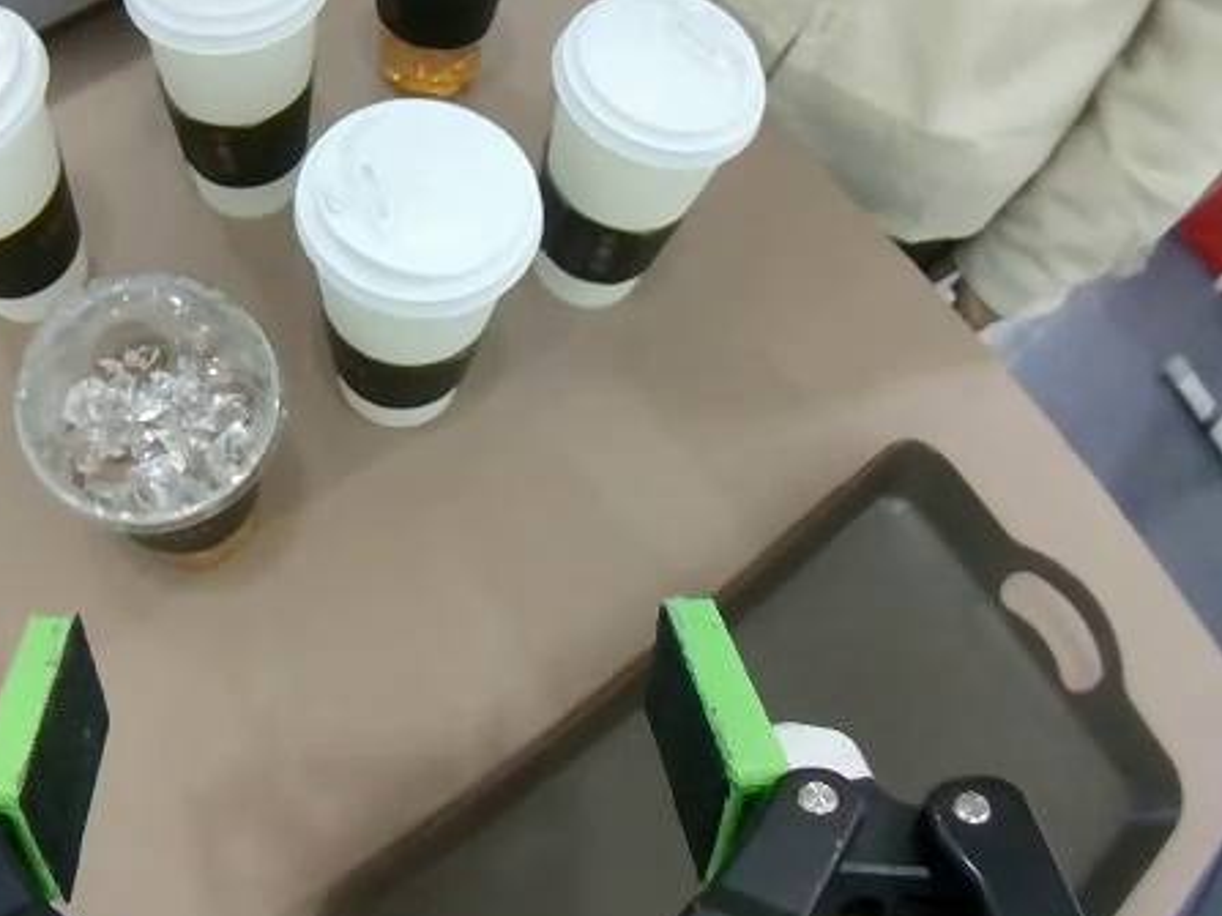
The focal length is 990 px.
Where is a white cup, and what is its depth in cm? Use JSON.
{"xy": [416, 206], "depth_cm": 34.5}
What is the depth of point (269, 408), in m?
0.326
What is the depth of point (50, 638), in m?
0.108
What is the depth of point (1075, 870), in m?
0.409
